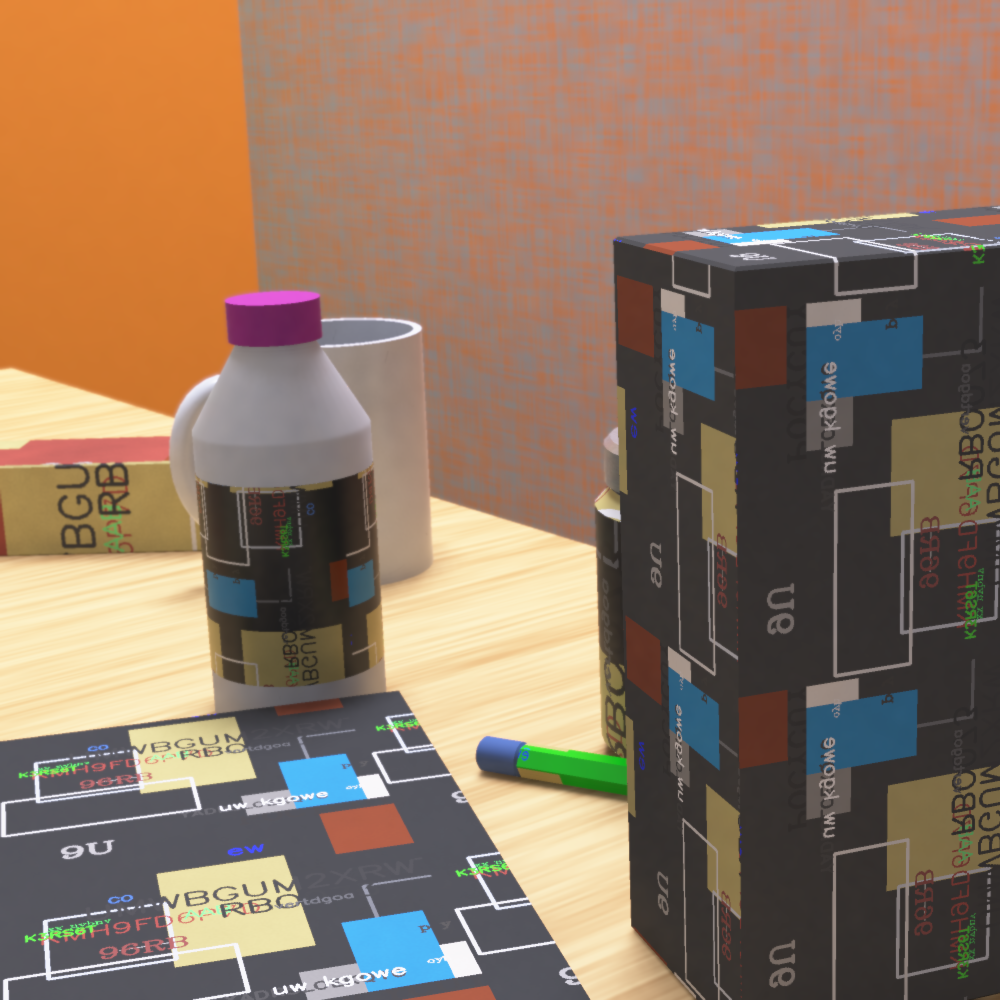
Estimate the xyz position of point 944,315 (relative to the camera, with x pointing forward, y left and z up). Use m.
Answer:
(0.384, -0.090, 0.037)

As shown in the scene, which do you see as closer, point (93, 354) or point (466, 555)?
point (466, 555)

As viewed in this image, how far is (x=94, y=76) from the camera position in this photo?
2.918 meters

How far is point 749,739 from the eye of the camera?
0.391m

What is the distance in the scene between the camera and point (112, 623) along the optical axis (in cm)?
72.3

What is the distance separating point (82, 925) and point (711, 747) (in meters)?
0.163

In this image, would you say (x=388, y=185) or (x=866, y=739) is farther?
(x=388, y=185)

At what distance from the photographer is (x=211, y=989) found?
0.425m

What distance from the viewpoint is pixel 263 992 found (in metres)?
0.422

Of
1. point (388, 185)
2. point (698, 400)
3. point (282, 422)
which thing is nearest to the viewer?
point (698, 400)

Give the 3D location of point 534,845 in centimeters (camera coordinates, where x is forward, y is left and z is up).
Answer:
(51.5, -0.9, -9.4)

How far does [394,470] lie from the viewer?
2.460ft

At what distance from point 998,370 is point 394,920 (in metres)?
0.191

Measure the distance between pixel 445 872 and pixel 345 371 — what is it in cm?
29.6

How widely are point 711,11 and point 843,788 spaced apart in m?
0.647

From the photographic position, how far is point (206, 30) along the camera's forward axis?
2.944 meters

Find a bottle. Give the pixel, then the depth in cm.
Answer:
(287,516), 58.8 cm

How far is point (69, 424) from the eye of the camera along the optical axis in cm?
109.1
